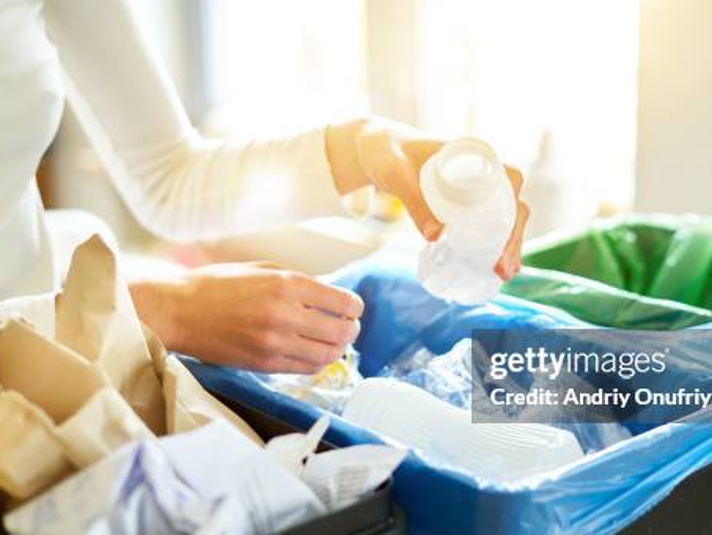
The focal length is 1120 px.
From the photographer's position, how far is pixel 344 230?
6.91 feet

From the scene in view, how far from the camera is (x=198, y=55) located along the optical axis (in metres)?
2.42

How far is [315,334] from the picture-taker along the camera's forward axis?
79cm

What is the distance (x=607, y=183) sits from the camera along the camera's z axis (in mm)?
1842

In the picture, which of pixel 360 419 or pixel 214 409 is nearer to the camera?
pixel 214 409

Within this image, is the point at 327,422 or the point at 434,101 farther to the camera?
the point at 434,101

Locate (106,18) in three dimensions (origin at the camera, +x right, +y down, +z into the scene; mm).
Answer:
(-220, -220, 990)

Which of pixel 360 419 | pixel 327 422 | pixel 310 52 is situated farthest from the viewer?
pixel 310 52

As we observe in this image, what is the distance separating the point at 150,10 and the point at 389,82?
634 mm

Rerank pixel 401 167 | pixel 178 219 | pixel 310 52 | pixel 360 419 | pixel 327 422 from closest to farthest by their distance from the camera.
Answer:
pixel 327 422
pixel 360 419
pixel 401 167
pixel 178 219
pixel 310 52

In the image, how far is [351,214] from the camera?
1.07 m

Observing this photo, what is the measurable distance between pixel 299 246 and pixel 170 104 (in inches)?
45.0

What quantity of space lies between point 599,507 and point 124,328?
0.29 metres

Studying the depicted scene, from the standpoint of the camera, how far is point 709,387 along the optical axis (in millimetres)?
804

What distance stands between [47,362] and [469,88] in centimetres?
155

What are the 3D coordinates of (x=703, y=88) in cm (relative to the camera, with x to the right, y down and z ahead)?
(48, -25, 153)

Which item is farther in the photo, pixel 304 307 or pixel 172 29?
pixel 172 29

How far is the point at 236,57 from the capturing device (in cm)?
241

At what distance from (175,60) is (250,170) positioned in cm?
144

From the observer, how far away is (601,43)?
176 cm

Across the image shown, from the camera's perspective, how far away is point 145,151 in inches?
42.7

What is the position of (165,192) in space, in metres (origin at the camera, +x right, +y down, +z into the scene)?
(-0.18, -0.07, 1.09)
